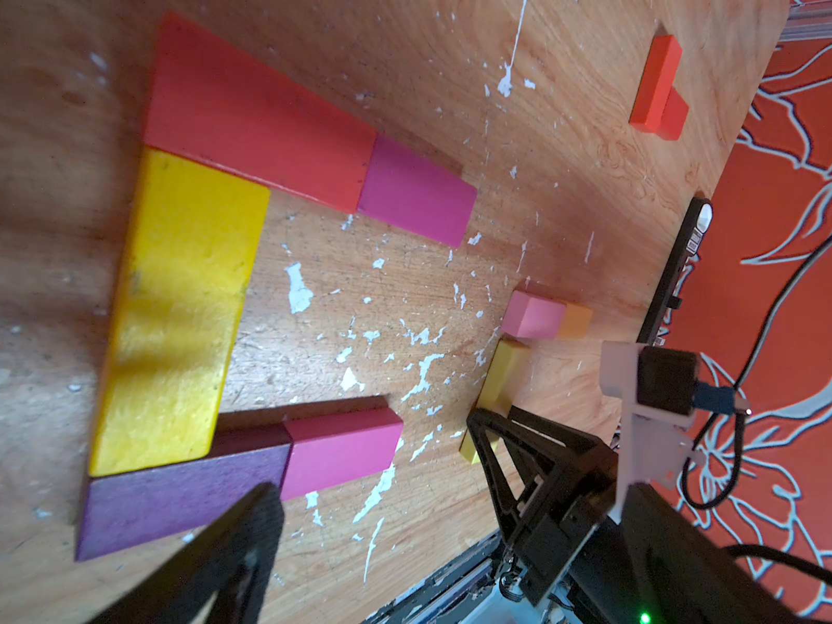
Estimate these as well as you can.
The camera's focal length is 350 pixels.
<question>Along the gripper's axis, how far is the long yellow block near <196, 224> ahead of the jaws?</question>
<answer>About 34 millimetres, forward only.</answer>
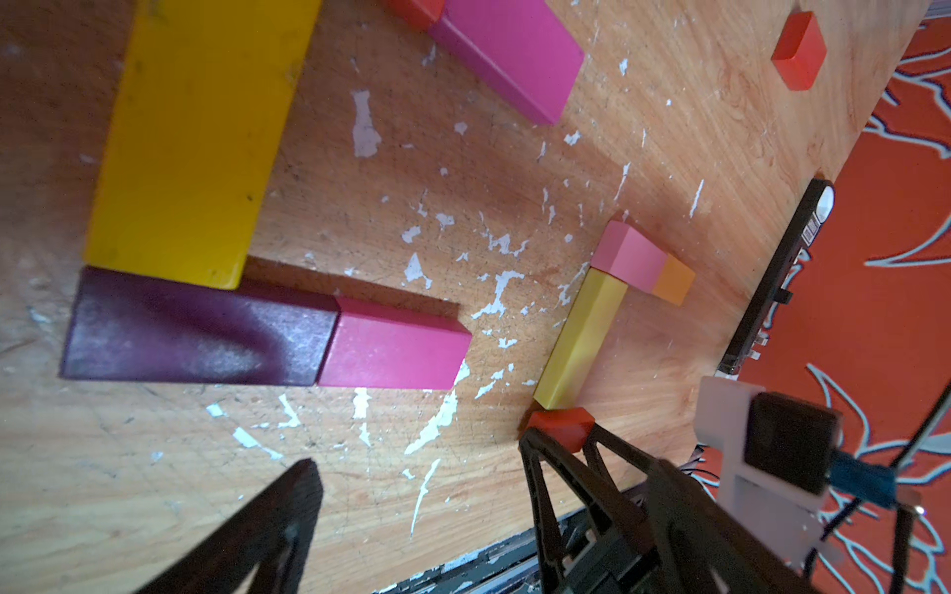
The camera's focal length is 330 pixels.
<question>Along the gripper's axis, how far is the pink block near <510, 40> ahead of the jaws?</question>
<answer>About 74 millimetres, forward only.</answer>
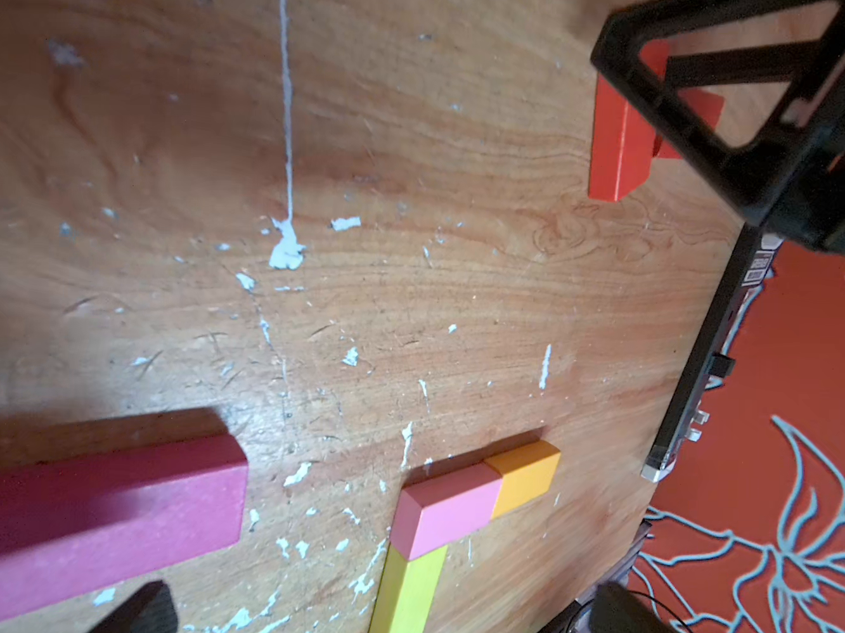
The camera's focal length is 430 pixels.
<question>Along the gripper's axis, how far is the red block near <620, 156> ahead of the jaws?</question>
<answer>About 139 millimetres, forward only.</answer>
